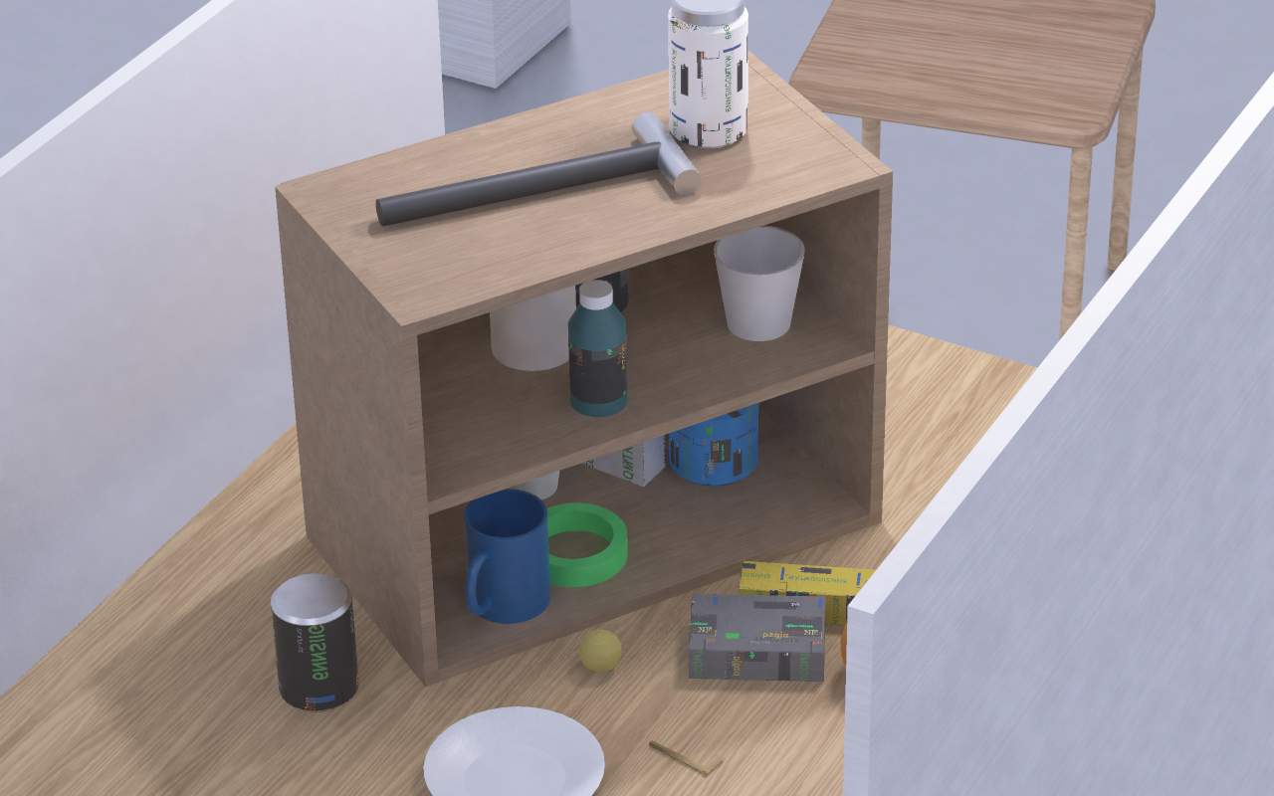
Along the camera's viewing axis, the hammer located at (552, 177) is ten feet out.
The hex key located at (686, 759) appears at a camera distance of ten feet.
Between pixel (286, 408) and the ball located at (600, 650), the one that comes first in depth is the ball located at (600, 650).
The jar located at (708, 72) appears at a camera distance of ten feet.
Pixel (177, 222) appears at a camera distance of eleven feet.
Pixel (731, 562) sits eleven feet from the camera.
